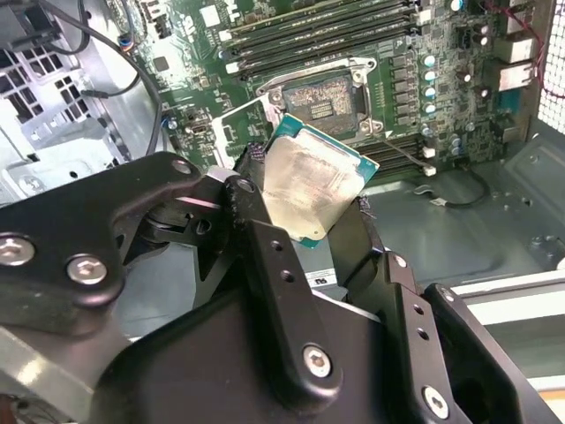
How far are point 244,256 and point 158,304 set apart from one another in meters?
0.24

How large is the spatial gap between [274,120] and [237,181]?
0.667 ft

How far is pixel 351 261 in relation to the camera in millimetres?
132

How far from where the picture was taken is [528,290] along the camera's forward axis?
0.739 ft

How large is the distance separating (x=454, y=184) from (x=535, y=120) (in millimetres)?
80

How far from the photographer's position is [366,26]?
27.0 centimetres

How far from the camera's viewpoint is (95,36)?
26.5 centimetres

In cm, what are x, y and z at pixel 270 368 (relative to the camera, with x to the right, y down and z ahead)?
(-0.2, 2.8, 6.2)

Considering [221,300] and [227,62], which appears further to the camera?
[227,62]

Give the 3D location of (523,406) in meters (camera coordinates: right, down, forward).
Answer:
(0.054, 0.044, 0.078)

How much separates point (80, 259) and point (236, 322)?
0.03m

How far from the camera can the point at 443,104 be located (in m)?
0.31

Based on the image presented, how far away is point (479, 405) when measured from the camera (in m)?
0.09

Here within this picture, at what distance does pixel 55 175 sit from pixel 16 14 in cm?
10.5

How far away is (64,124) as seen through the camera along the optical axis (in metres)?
0.28

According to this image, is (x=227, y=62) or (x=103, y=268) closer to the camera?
(x=103, y=268)

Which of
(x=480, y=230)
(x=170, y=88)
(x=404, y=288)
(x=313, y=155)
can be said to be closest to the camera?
(x=404, y=288)

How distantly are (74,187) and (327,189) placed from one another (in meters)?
0.10

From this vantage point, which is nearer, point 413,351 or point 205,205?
point 413,351

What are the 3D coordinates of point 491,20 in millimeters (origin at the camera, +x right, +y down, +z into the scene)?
(161, -145, 264)

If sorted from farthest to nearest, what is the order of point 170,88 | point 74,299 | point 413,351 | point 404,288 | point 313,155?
1. point 170,88
2. point 313,155
3. point 404,288
4. point 413,351
5. point 74,299

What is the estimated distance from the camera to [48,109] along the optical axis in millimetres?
271

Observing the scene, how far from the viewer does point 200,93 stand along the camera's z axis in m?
0.30
